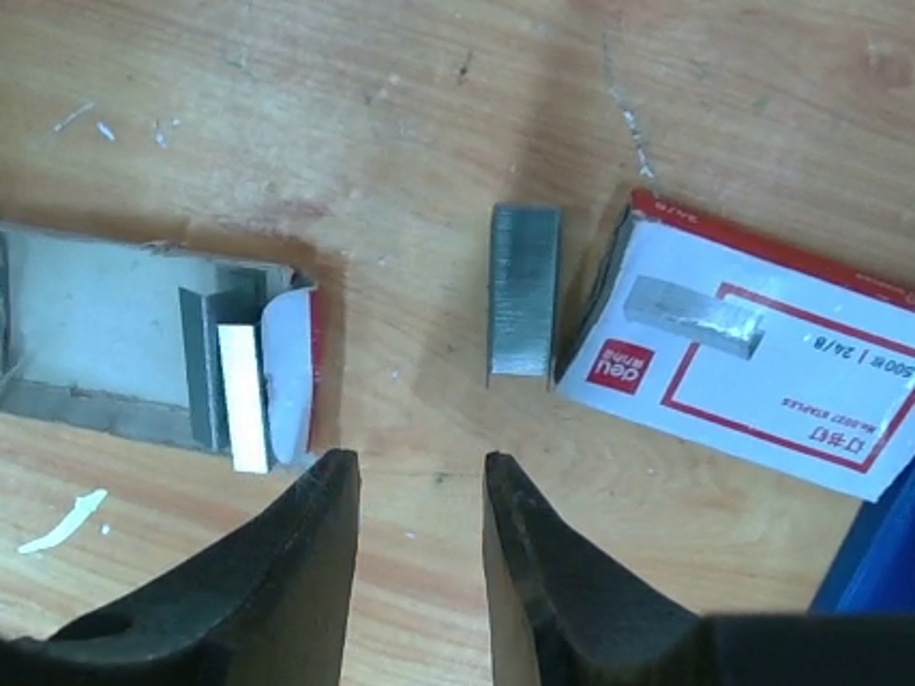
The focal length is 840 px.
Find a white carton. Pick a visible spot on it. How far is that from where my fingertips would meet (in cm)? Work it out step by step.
Where the fingertips would meet: at (418, 475), depth ~ 14.9 cm
White carton: at (729, 339), depth ~ 15.1 cm
Ahead = object depth - fingertip depth = 15.1 - 14.9 = 0.2 cm
Right of the fingertips ~ 5.6 cm
Down from the fingertips ~ -2.4 cm
Straight-line distance = sqrt(ahead**2 + right**2 + down**2) = sqrt(0.2**2 + 5.6**2 + (-2.4)**2) = 6.1 cm
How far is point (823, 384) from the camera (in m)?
0.153
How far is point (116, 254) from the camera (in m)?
0.166
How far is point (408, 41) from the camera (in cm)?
14.6
